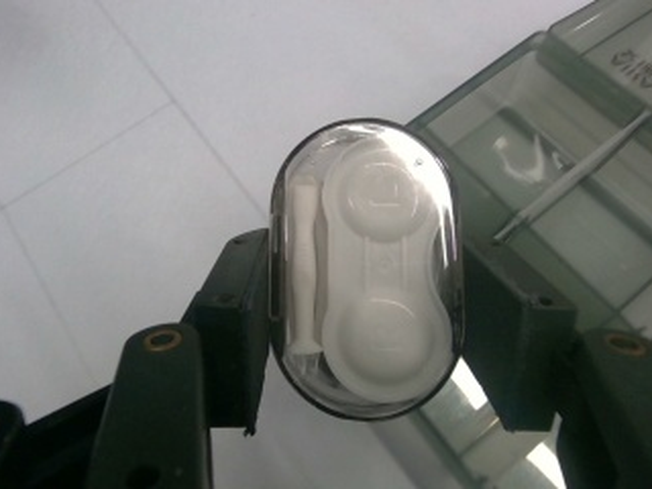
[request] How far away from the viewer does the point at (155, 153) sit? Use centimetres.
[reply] The depth is 20.5 centimetres.
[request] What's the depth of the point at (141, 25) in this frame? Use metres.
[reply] The depth is 0.233 metres.
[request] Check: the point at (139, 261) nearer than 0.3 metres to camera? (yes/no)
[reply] yes
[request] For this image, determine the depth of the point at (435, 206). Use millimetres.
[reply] It's 81 millimetres away.
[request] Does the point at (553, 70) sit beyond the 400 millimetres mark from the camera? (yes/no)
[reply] no
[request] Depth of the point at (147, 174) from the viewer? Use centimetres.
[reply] Maybe 20.1 centimetres.
